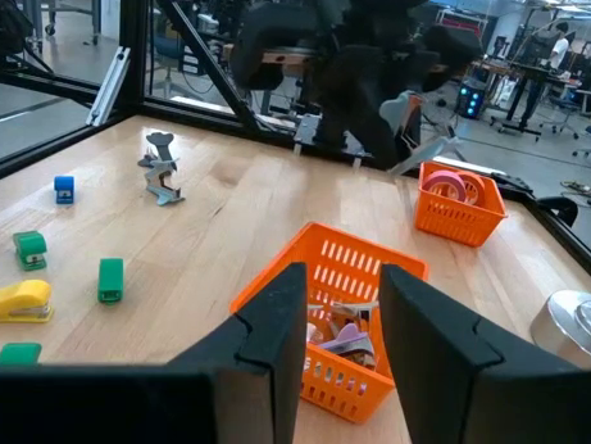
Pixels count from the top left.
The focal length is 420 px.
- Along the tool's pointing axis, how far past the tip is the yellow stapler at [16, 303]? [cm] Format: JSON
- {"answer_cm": 13.6}
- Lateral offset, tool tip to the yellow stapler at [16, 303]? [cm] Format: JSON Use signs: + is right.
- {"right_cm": -20.3}
